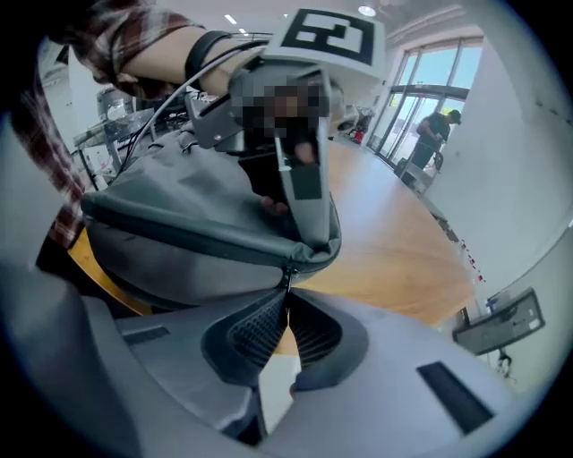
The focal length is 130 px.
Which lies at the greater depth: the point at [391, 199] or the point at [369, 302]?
I'd go with the point at [391, 199].
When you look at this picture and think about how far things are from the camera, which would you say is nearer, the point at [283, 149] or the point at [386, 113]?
Should be the point at [283, 149].
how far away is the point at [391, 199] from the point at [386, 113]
It's about 564.7 centimetres.
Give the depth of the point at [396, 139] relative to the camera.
Roughly 304.4 centimetres.
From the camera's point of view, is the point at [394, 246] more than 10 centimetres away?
yes
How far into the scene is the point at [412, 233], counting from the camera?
It's about 28.2 centimetres away.
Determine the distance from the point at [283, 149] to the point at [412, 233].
It comes to 38.6 centimetres.
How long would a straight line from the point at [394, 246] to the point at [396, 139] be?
About 486.5 centimetres apart.
